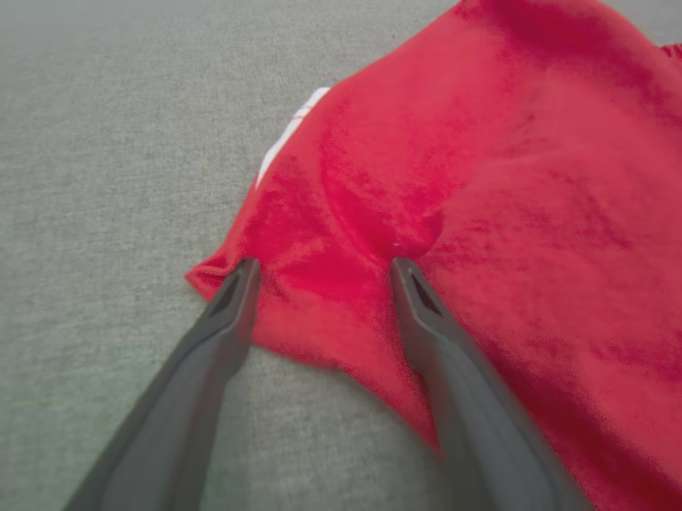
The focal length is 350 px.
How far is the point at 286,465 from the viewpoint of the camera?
0.260ft

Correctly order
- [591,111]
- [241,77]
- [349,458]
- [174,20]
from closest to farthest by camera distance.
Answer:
[349,458]
[591,111]
[241,77]
[174,20]

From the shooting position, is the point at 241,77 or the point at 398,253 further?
the point at 241,77

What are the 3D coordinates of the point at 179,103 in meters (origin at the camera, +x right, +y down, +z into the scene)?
(-0.070, -0.066, 0.148)

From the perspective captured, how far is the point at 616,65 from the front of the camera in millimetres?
127

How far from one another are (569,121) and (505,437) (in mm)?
111

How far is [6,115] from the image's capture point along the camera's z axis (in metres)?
0.14

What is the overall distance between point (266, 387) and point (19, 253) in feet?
0.30

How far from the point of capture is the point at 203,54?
175 millimetres

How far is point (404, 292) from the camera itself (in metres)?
0.09

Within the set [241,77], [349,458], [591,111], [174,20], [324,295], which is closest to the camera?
[349,458]

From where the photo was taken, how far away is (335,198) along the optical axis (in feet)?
0.35

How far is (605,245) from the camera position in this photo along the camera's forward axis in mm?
97

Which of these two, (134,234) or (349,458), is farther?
(134,234)

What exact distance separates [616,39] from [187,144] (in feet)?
0.55

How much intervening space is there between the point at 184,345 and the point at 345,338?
0.04m

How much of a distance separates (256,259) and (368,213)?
0.04 meters

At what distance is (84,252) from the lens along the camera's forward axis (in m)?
0.11

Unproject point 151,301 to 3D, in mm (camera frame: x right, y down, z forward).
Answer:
(-53, 13, 98)

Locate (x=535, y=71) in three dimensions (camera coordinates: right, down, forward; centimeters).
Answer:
(7.8, -7.5, 13.7)

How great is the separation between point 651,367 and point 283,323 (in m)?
0.09

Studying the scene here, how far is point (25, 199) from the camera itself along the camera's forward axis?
117mm
